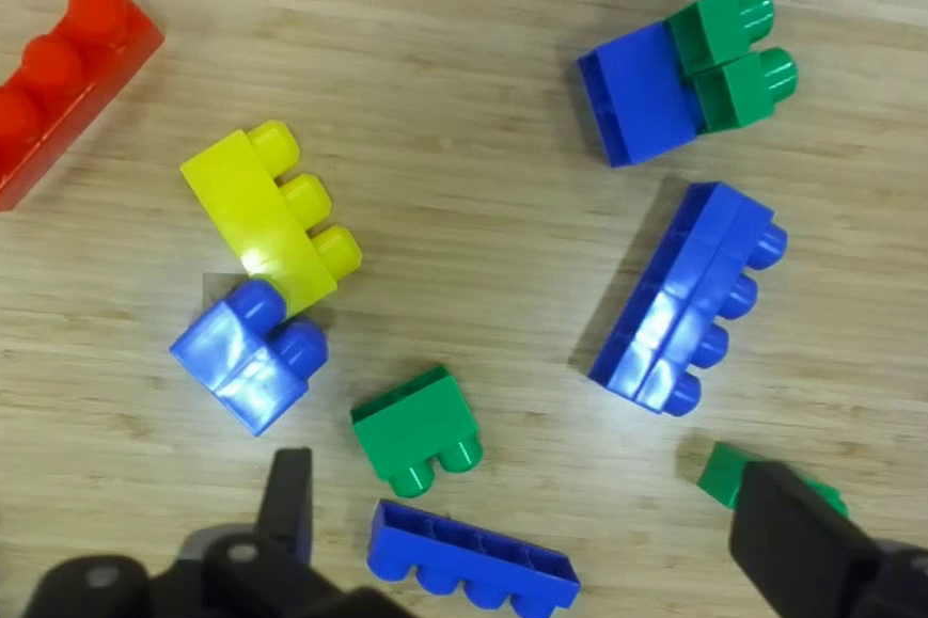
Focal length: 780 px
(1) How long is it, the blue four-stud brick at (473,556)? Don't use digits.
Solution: Thirteen centimetres
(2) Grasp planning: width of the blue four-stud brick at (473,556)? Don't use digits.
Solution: Four centimetres
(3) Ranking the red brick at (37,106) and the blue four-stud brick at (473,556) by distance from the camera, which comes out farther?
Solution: The blue four-stud brick
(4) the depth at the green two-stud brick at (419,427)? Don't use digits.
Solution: Forty-four centimetres
